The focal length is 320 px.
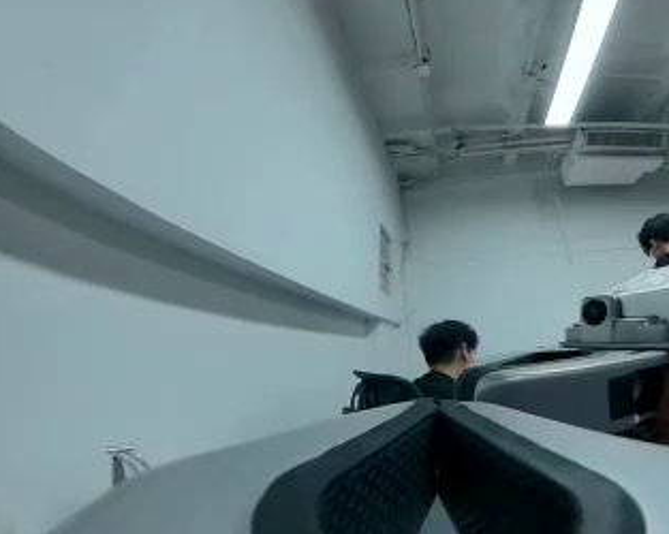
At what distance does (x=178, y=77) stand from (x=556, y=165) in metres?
3.22

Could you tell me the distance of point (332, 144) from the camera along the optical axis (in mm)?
1622

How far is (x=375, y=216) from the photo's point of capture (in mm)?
2301

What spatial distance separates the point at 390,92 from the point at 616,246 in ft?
8.29

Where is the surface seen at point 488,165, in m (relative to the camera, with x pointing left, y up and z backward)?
(-1.524, 1.043, -2.930)

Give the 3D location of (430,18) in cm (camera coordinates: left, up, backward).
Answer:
(-52.6, 160.0, -168.1)

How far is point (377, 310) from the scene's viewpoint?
2205 millimetres

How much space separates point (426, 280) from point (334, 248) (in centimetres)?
161.1

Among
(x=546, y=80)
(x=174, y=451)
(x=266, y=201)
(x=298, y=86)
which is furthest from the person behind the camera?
(x=546, y=80)

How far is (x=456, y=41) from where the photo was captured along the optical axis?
179.8 centimetres

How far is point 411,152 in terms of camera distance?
8.838ft

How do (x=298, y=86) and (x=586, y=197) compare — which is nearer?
(x=298, y=86)

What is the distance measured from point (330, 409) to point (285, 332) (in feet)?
1.98

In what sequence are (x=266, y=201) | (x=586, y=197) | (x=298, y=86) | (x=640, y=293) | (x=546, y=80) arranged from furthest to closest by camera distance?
(x=586, y=197) > (x=546, y=80) > (x=298, y=86) > (x=266, y=201) > (x=640, y=293)

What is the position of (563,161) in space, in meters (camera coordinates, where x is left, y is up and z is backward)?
(-2.163, 1.035, -2.509)

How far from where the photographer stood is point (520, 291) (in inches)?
102.22

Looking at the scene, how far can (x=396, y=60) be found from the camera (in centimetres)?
186.5

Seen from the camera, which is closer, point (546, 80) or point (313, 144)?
point (313, 144)

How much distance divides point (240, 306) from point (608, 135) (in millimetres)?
2940

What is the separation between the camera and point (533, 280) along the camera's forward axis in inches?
101.21

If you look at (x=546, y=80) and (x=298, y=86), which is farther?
(x=546, y=80)

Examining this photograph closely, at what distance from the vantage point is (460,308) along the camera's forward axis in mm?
2769

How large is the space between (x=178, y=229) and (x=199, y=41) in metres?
0.49
